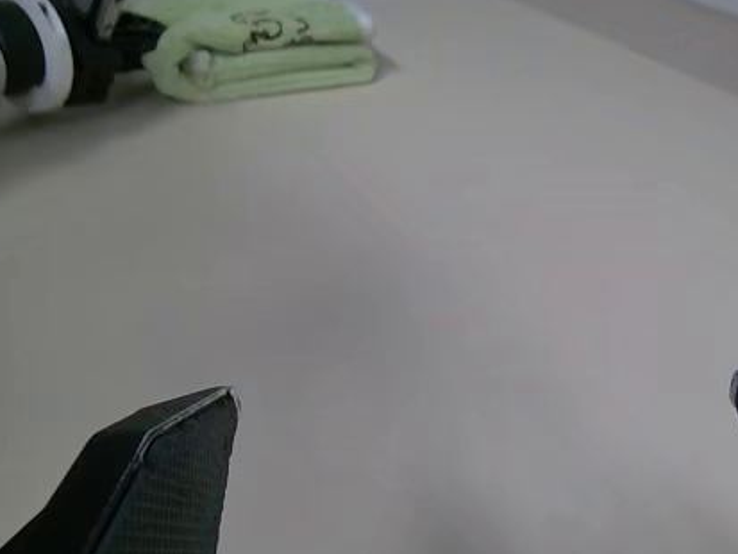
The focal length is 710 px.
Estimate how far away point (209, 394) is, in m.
0.094
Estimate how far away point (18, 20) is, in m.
0.368
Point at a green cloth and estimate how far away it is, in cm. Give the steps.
Pixel: (240, 38)
Endpoints: (159, 40), (367, 40)
Size in pixels = 367 − 159 = 208 px
Actual size ≈ 14.0 cm
Depth = focal length × actual size ÷ size in pixels = 710 × 14.0 ÷ 208 = 47.8 cm
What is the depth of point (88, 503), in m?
0.065
